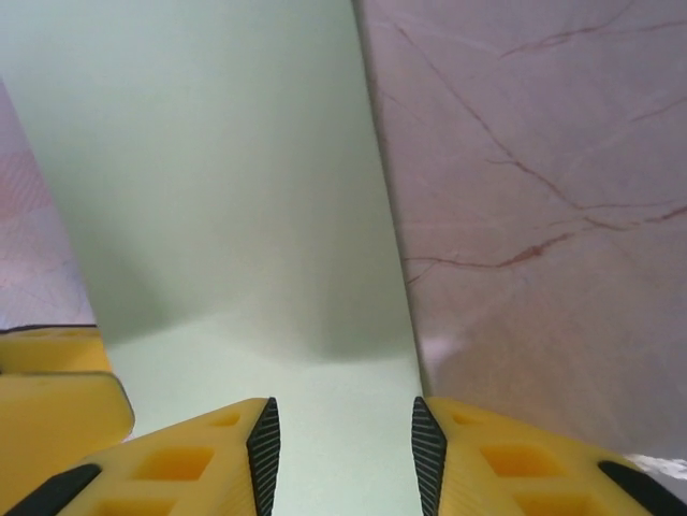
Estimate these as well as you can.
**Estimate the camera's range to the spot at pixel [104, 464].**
6.2 centimetres, roughly.

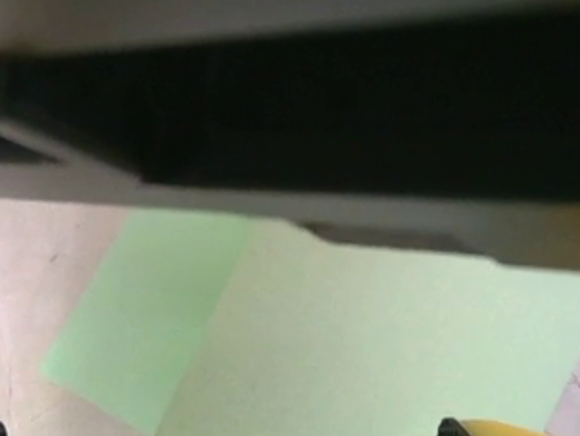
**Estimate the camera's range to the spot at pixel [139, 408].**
15.1 centimetres, roughly.

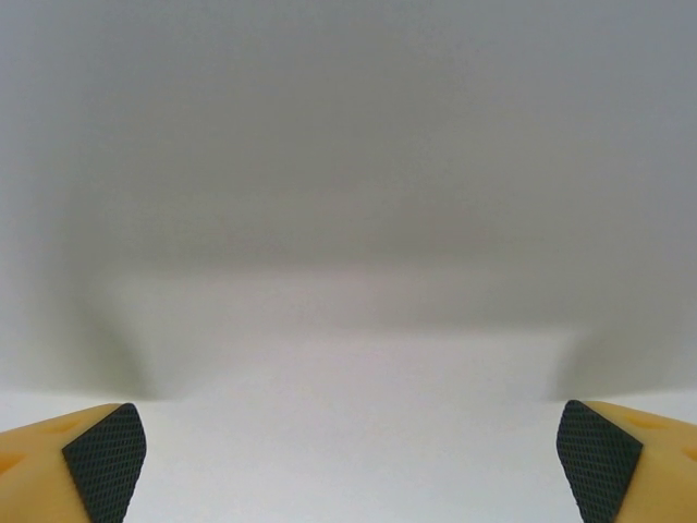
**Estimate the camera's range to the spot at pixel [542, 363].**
9.5 centimetres, roughly.

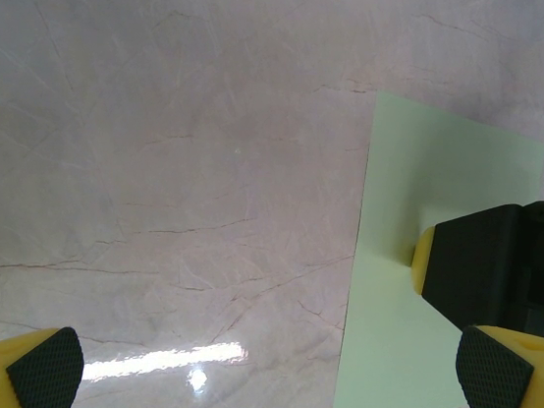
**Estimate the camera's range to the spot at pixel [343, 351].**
20.1 centimetres, roughly.

